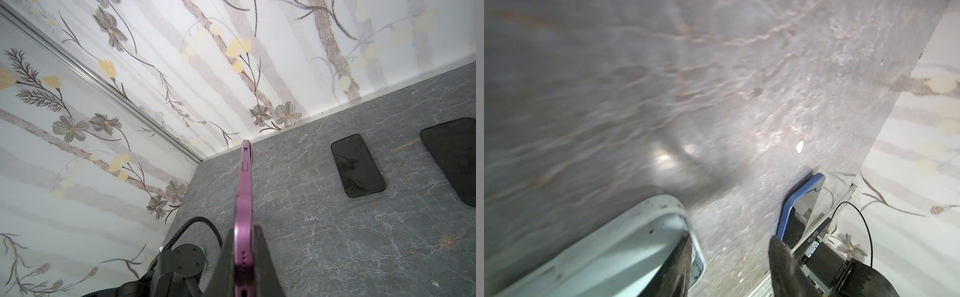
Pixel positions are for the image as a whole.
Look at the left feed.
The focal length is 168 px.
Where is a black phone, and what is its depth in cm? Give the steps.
Position in the image: (357, 166)
Endpoints: (347, 136), (367, 194)
Size in the image = sqrt((367 - 347)^2 + (194 - 136)^2) = 61 px
Actual size ≈ 14.5 cm
Distance = focal length * actual size / size in the image = 168 * 14.5 / 61 = 39.9 cm
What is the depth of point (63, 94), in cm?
64.3
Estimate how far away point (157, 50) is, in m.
0.58
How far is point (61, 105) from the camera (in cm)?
63.2
